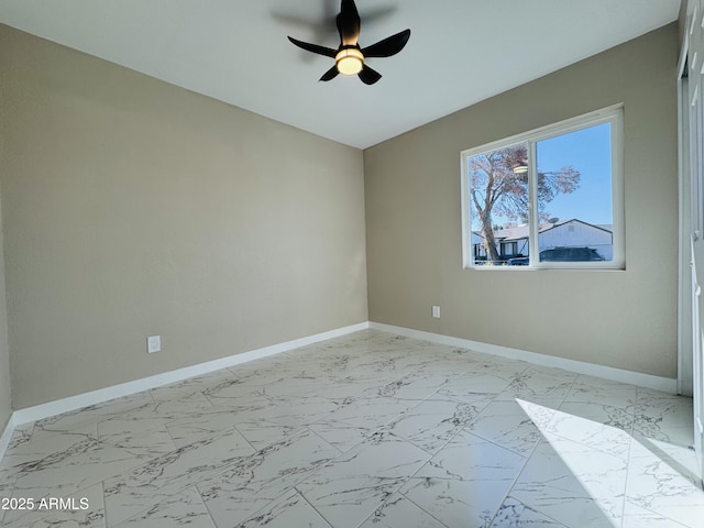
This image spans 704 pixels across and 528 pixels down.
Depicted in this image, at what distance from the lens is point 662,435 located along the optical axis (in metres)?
1.64

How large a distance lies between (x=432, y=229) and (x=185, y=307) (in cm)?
272

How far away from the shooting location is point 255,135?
316cm

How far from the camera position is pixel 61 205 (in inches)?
83.1

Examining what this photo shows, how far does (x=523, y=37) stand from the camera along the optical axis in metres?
2.15

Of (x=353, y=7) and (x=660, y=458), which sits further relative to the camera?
(x=353, y=7)

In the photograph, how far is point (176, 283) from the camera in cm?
262

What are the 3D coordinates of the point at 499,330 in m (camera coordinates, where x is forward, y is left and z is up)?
(2.98, -1.48, -0.67)

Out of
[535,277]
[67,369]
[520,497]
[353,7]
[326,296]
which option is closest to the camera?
[520,497]

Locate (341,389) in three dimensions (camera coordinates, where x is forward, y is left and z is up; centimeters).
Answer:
(237, 8, -100)

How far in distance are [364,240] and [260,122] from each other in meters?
2.00

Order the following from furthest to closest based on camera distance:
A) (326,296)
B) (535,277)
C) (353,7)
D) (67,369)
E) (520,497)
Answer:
1. (326,296)
2. (535,277)
3. (67,369)
4. (353,7)
5. (520,497)

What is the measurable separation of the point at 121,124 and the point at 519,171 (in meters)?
3.51

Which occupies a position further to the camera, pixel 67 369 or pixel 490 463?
pixel 67 369

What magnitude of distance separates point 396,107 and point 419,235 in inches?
57.2

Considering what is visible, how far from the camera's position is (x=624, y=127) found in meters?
2.25

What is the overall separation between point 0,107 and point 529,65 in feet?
12.6

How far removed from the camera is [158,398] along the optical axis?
2.28 meters

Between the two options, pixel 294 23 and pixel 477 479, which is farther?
pixel 294 23

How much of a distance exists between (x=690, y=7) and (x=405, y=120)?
2.24 m

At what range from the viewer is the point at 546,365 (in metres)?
2.67

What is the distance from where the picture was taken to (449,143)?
3328 millimetres

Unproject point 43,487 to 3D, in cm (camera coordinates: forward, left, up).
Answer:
(140, 145, -105)
